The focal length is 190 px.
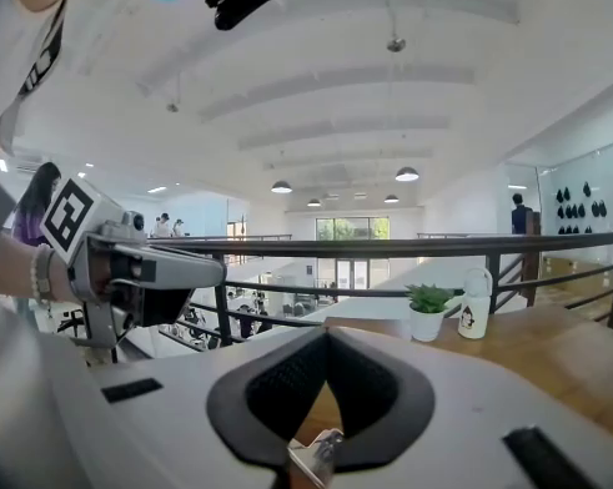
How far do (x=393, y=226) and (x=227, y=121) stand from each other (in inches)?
234.00

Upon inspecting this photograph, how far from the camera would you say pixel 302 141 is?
14.714ft

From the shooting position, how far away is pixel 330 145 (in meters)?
4.567

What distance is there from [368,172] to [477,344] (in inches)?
233.18

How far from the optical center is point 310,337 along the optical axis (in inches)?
3.87

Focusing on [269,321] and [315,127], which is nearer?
[269,321]

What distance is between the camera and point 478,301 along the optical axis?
399 mm

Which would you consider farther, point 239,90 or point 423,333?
point 239,90

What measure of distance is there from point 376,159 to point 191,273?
18.496 ft

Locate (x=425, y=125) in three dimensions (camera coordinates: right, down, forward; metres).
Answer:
(2.673, -2.723, 3.295)

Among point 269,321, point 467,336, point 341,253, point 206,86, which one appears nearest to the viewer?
point 467,336

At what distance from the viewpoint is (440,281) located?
1.816 meters

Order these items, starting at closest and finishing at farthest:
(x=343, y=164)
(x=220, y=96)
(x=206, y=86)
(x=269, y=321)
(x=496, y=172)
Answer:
(x=269, y=321) < (x=496, y=172) < (x=206, y=86) < (x=220, y=96) < (x=343, y=164)

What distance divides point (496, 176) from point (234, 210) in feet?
23.496

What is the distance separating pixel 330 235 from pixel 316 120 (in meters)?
3.987

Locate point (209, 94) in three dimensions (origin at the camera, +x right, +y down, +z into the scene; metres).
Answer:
(-1.928, -2.799, 2.764)

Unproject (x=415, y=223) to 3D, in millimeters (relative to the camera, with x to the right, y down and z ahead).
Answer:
(3806, -696, 5908)

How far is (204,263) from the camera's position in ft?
0.500

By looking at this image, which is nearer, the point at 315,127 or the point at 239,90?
the point at 239,90

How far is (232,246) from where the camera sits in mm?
1003

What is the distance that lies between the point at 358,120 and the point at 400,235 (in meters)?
4.111

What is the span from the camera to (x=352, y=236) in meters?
6.582

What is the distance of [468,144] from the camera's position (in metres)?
2.598
